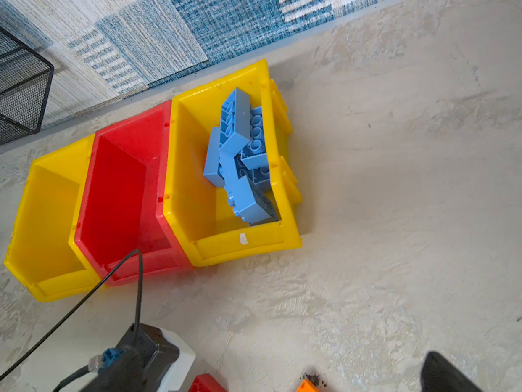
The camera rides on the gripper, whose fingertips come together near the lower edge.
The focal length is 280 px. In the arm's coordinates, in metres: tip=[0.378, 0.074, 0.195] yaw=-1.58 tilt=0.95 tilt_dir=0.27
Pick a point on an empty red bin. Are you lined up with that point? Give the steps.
Empty red bin: pixel (121, 190)
Going straight down, the gripper lands at: (358, 362)
Error right in the image ≈ -0.280 m
Error up in the image ≈ 0.187 m
Image right, in the arm's axes = (cos(yaw), sin(yaw)) = (cos(-1.58), sin(-1.58)) = (-0.009, -1.000)
Image up, in the arm's axes = (-sin(yaw), cos(yaw)) = (1.000, -0.009)
Move = error right · image right + error up · image up = -0.280 · (-0.009, -1.000) + 0.187 · (1.000, -0.009) = (0.190, 0.278) m
New position = tip + move = (0.378, 0.074) + (0.190, 0.278) = (0.568, 0.352) m
Distance to move = √(0.190² + 0.278²) = 0.337 m
Lined up (within 0.02 m)? 0.337 ≥ 0.02, so no
